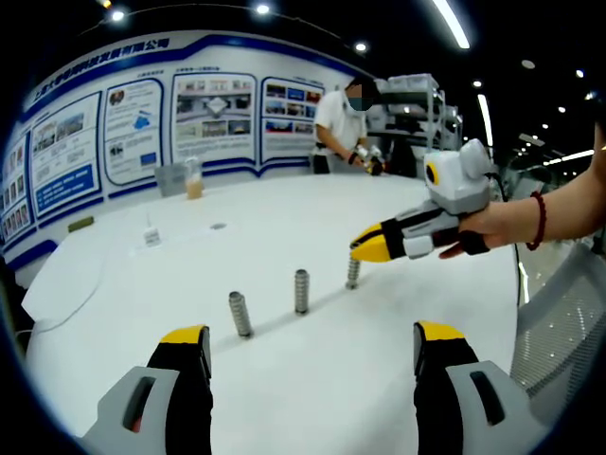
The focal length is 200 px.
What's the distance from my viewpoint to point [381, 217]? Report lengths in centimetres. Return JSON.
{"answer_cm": 54.9}
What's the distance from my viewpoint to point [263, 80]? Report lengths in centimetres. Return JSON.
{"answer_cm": 180.9}
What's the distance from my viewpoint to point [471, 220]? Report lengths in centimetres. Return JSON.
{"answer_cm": 16.6}
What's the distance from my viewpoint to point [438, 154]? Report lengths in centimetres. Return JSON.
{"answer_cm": 16.8}
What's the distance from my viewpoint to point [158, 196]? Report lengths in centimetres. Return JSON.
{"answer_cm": 163.6}
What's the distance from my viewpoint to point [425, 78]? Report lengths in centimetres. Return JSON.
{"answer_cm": 149.2}
